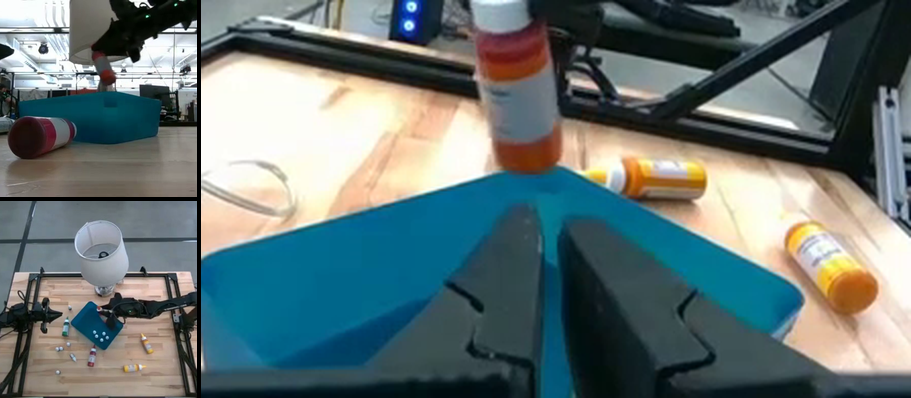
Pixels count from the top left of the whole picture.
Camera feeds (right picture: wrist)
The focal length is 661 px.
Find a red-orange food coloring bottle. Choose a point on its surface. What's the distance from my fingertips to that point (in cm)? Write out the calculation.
Where the fingertips would meet: pixel (558, 235), depth: about 11.0 cm
Red-orange food coloring bottle: pixel (517, 72), depth: about 25.6 cm
Forward = object depth - fingertip depth = 25.6 - 11.0 = 14.6 cm
Right of the fingertips: about -0.2 cm
Down from the fingertips: about -3.8 cm
Straight-line distance = sqrt(forward^2 + right^2 + down^2) = sqrt(14.6^2 + (-0.2)^2 + (-3.8)^2) = 15.1 cm
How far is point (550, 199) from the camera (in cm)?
45.2
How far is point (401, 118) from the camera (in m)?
0.745
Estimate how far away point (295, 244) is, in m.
0.332
